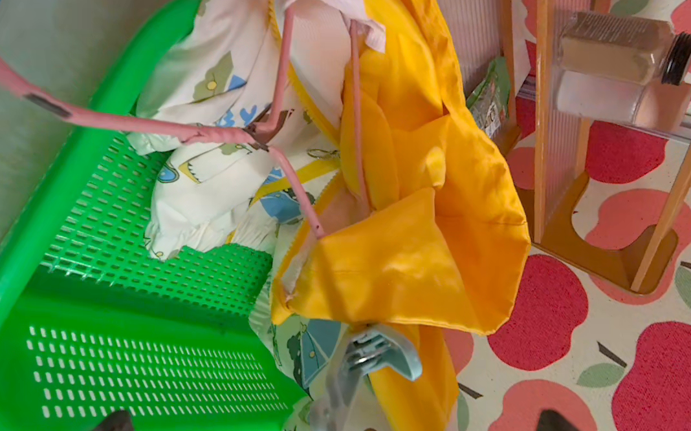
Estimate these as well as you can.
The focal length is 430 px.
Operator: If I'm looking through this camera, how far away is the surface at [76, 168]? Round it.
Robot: about 19 centimetres
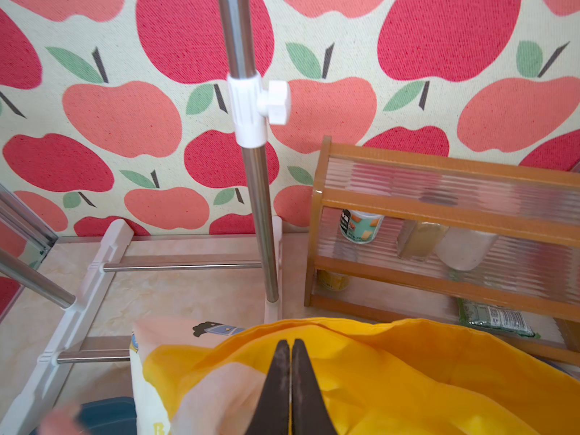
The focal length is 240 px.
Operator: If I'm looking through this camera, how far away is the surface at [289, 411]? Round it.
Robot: about 7 centimetres
